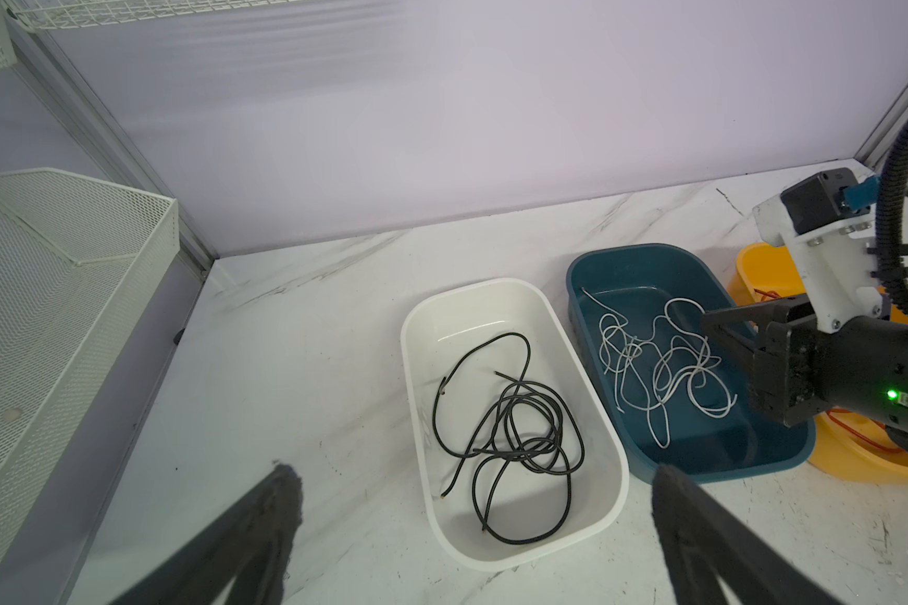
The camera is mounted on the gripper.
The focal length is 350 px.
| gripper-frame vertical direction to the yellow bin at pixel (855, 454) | down |
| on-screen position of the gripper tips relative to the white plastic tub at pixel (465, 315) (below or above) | below |
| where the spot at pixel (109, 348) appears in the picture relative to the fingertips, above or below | above |
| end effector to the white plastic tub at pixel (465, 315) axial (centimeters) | 30.2 |
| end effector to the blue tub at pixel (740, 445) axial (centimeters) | 17.5 |
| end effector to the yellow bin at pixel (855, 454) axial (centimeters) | 12.8 |
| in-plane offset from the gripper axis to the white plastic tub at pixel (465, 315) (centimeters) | left: 1.2, down: 12.9 |
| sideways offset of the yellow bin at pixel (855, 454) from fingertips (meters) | right: 0.299 |
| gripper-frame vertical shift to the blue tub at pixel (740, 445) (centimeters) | down: 19.2 |
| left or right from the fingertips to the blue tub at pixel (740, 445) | right |
